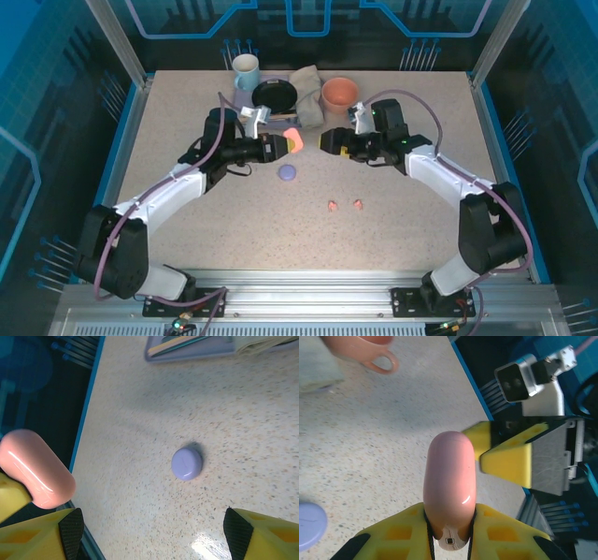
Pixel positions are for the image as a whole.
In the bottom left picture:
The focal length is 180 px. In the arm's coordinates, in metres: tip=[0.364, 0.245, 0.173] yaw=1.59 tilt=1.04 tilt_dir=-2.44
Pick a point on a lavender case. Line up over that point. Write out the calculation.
Lavender case: at (187, 463)
Going straight down, the gripper lands at: (262, 507)
Gap right in the picture: about -0.081 m
Gap up in the picture: about 0.059 m
Picture right, in the arm's axes = (cos(yaw), sin(yaw)) = (cos(1.59), sin(1.59)) = (-0.019, 1.000)
Picture up, in the arm's axes = (-sin(yaw), cos(yaw)) = (-1.000, -0.019)
Move = gap right * picture right + gap up * picture up = -0.081 * (-0.019, 1.000) + 0.059 * (-1.000, -0.019) = (-0.057, -0.082) m
Goal = tip + move = (0.364, 0.245) + (-0.057, -0.082) = (0.307, 0.163) m
Distance to move = sqrt((-0.057)^2 + (-0.082)^2) = 0.100 m
Lined up before the move (within 0.02 m)? 0.100 >= 0.02, so no
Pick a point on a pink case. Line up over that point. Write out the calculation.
Pink case: at (35, 468)
Going straight down, the gripper lands at: (262, 507)
Gap right in the picture: about -0.059 m
Gap up in the picture: about 0.028 m
Picture right, in the arm's axes = (cos(yaw), sin(yaw)) = (cos(1.59), sin(1.59)) = (-0.019, 1.000)
Picture up, in the arm's axes = (-sin(yaw), cos(yaw)) = (-1.000, -0.019)
Move = gap right * picture right + gap up * picture up = -0.059 * (-0.019, 1.000) + 0.028 * (-1.000, -0.019) = (-0.027, -0.060) m
Goal = tip + move = (0.364, 0.245) + (-0.027, -0.060) = (0.337, 0.185) m
Distance to move = sqrt((-0.027)^2 + (-0.060)^2) = 0.066 m
Lined up before the move (within 0.02 m)? 0.066 >= 0.02, so no
